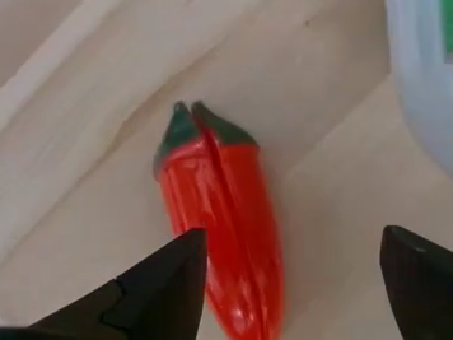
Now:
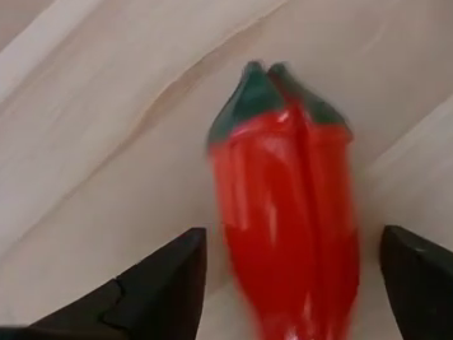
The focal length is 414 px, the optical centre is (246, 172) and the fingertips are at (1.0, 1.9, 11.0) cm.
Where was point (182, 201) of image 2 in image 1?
[145, 206]
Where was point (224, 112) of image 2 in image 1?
[162, 142]
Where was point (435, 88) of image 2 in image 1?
[336, 108]
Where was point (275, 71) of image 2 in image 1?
[194, 109]
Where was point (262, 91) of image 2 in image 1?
[184, 125]
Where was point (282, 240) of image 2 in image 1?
[210, 229]
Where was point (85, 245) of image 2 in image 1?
[75, 244]
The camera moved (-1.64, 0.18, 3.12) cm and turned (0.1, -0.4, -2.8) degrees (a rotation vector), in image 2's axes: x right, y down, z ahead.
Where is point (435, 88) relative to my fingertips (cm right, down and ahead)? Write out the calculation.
Same point in image 1: (336, 108)
Lens distortion: small
Without the rotation = (336, 108) rotated by (-0.1, 0.4, 2.8) degrees = (342, 113)
Disparity in x = 342 - 435 = -93 px
Pixels from centre = 342 - 246 = 96 px
Depth = (focal length · move right - pixels from centre · move ahead) / disparity = (414 · (-1.64) - 96 · 3.12) / (-93) = (-678.96 - 299.52) / (-93) = -978.48 / (-93) = 10.5 cm
Right of the camera = (x - centre x) · depth / focal length = (435 - 246) · 10.5 / 414 = 4.8 cm
Down from the camera = (y - centre y) · depth / focal length = (88 - 172) · 10.5 / 414 = -2.1 cm
From the fingertips = (right, down, depth) - fingertips = (4.8, -2.1, 10.5) - (1.0, 1.9, 11.0) = (3.8, -4.0, -0.5) cm
Between the fingers? no
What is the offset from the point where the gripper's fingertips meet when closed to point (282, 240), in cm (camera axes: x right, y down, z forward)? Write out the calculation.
Same point in image 1: (210, 229)
Lens distortion: small
Without the rotation = (210, 229) rotated by (-0.1, 0.4, 2.8) degrees = (210, 228)
Disparity in x = 210 - 282 = -72 px
Pixels from centre = 210 - 246 = -36 px
Depth = (focal length · move right - pixels from centre · move ahead) / disparity = (414 · (-1.64) - (-36) · 3.12) / (-72) = (-678.96 - (-112.32)) / (-72) = -566.64 / (-72) = 7.9 cm
Right of the camera = (x - centre x) · depth / focal length = (282 - 246) · 7.9 / 414 = 0.7 cm
Down from the camera = (y - centre y) · depth / focal length = (240 - 172) · 7.9 / 414 = 1.3 cm
From the fingertips = (right, down, depth) - fingertips = (0.7, 1.3, 7.9) - (1.0, 1.9, 11.0) = (-0.3, -0.6, -3.1) cm
Between the fingers? maybe
